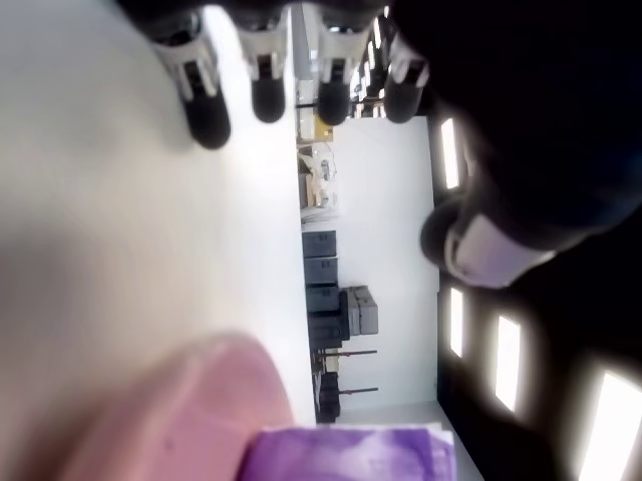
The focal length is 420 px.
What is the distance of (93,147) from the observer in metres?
0.081

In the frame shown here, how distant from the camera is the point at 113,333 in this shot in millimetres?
88

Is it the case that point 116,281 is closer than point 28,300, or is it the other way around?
point 28,300

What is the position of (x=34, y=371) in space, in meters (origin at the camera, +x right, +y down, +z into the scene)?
(-0.051, 0.023, 0.057)

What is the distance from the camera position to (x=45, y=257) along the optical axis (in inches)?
2.53

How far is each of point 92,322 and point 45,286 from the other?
0.018 metres

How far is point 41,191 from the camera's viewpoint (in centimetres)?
6.3

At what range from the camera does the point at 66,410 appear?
6.5 centimetres

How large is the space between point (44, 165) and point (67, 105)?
15 mm

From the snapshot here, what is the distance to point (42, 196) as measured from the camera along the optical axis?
6.4 cm

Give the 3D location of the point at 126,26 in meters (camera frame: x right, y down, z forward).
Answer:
(-0.050, -0.056, 0.087)

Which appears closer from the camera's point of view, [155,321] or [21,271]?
[21,271]

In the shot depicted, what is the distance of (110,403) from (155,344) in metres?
0.030

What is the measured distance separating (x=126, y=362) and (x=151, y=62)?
0.083 metres

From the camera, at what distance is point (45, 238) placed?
0.064 m

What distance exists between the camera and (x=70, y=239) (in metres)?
0.073

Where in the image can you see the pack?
[351,455]

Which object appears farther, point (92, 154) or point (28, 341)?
point (92, 154)
